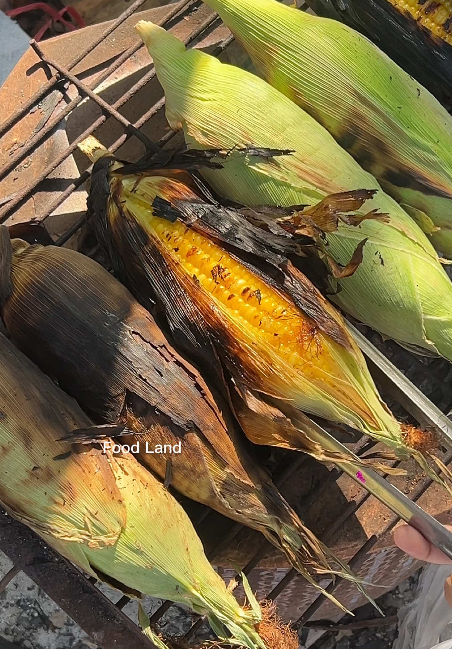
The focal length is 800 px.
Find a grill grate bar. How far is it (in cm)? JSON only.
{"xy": [93, 97], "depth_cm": 47.9}
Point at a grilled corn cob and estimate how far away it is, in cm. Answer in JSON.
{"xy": [239, 313], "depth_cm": 39.9}
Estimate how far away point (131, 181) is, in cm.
42.1
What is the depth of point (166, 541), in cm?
38.7
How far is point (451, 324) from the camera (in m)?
0.409
